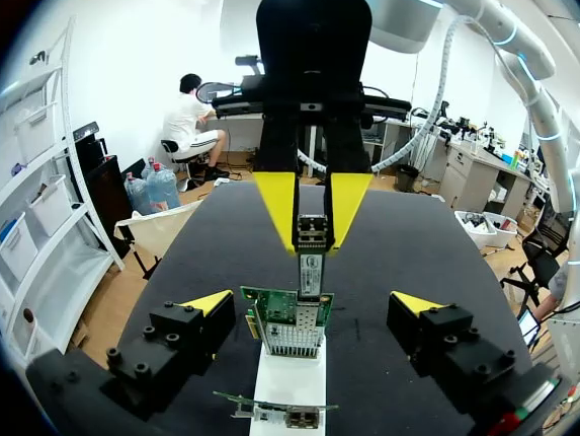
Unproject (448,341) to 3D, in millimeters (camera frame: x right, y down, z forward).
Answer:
(50, 40, 46)

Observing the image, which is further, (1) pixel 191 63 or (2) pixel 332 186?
(1) pixel 191 63

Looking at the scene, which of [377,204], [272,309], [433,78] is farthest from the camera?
[433,78]

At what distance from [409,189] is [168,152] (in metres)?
2.614

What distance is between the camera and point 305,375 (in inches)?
7.78

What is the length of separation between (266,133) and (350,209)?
0.068 m

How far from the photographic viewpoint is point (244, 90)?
4.90 inches

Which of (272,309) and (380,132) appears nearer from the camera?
(272,309)

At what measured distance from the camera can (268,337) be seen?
0.575 feet

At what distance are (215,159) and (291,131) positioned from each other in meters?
2.381

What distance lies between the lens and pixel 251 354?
228mm

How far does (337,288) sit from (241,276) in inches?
6.11

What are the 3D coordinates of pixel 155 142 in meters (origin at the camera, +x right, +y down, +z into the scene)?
(-1.637, -0.886, 2.070)

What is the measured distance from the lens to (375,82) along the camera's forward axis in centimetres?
216.9

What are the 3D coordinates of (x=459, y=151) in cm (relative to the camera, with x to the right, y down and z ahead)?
(146.6, -59.0, 136.5)

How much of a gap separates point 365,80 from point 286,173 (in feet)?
9.317

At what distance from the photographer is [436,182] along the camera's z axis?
1935mm

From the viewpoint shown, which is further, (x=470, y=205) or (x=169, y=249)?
(x=470, y=205)

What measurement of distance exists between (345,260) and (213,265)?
0.234 metres

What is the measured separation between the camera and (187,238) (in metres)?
0.403

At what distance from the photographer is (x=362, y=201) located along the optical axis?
1.701 feet

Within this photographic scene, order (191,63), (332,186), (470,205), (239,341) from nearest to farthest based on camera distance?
(332,186) < (239,341) < (470,205) < (191,63)

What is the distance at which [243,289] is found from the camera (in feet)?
0.465
